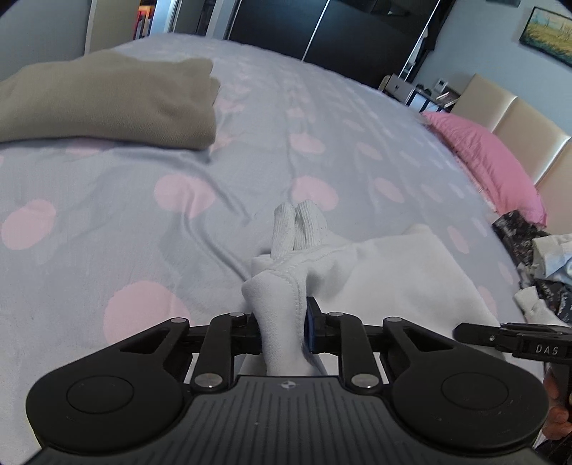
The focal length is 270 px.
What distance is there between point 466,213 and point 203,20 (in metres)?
4.50

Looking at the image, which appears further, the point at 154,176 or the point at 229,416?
the point at 154,176

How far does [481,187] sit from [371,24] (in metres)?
1.94

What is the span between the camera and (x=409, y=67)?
6.661 ft

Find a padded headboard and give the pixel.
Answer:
[518, 117]

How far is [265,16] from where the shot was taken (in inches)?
67.71

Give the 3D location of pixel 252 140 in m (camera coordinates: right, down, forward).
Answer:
(-0.054, -0.159, 0.413)

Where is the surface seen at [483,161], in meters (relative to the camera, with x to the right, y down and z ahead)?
(0.863, -0.334, 0.890)

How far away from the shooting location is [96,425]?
35mm

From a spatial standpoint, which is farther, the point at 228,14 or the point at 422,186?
the point at 228,14

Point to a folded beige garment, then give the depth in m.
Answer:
[107,104], 0.260 m

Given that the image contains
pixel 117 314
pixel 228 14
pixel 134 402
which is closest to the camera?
pixel 134 402

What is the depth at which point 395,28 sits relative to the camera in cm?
173.1

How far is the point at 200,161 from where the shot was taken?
323mm

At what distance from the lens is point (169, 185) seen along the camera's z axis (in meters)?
0.28

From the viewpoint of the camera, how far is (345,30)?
5.901 ft

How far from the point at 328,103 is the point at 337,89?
0.31m

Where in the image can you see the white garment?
(404, 272)

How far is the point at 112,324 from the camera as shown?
0.16m

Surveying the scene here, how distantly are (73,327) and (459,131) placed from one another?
1472mm

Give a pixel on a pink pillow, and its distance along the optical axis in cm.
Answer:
(489,169), 85.9 cm
